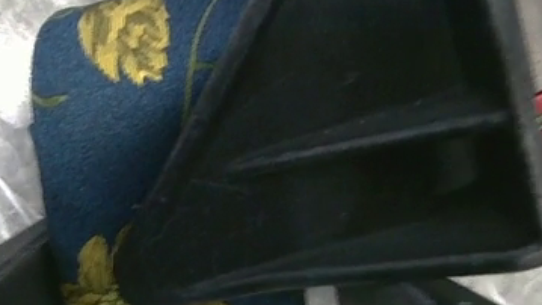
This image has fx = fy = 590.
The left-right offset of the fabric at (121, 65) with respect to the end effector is 0.015m left.
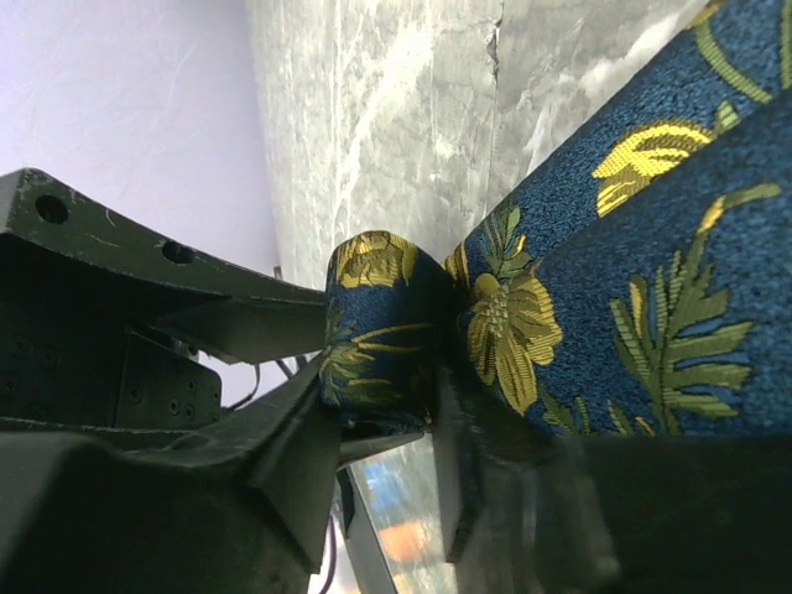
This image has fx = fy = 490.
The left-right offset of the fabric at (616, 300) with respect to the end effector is 0.035m right.
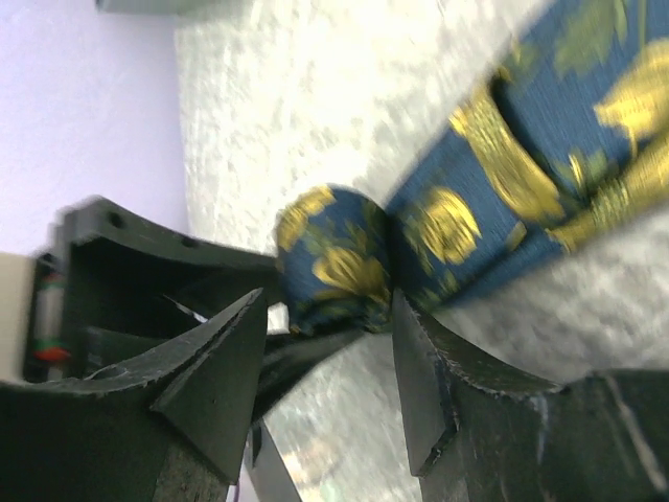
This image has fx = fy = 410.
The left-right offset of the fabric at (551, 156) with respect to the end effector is 0.054m right.
